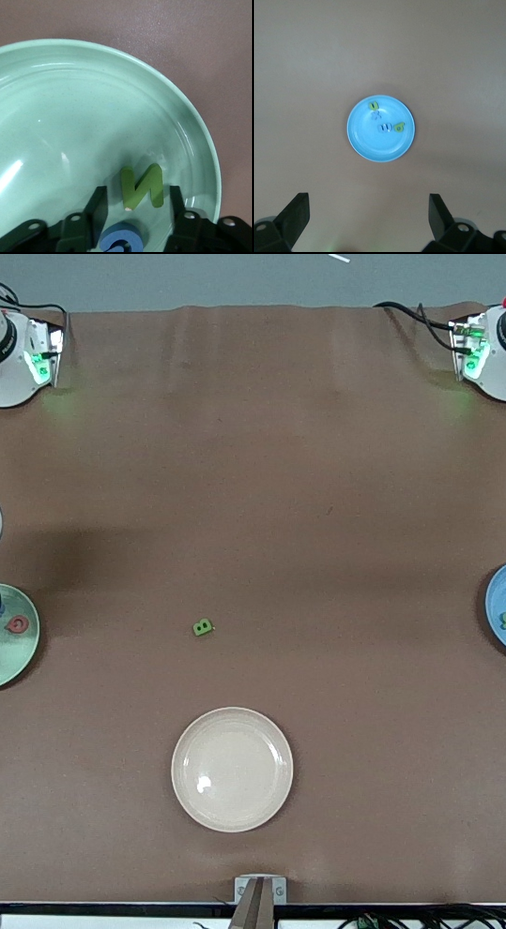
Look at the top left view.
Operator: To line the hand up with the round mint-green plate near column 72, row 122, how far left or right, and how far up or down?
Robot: Depth aside, aligning with the round mint-green plate near column 72, row 122 needs a move of 43 millimetres left and 58 millimetres up.
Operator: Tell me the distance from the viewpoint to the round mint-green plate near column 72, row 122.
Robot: From the viewpoint of this photo, the round mint-green plate near column 72, row 122 is 147 millimetres away.
